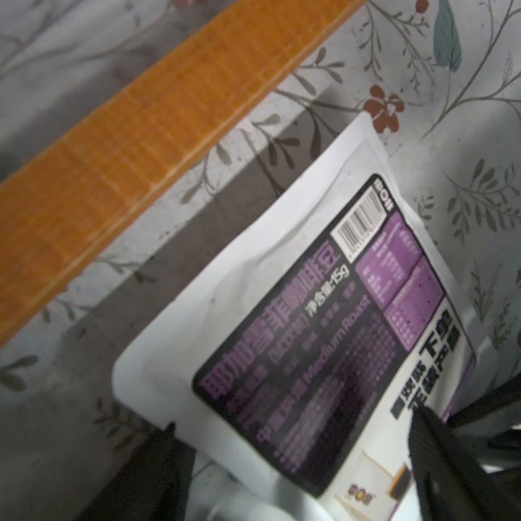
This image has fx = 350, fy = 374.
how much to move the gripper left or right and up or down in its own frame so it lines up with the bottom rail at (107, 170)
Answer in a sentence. To line the gripper up with the bottom rail at (107, 170) in its own frame, it should move 1.6 inches to the left and 2.6 inches up.
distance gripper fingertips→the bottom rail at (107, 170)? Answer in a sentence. From the fingertips, the distance to the bottom rail at (107, 170) comes to 3.0 inches.
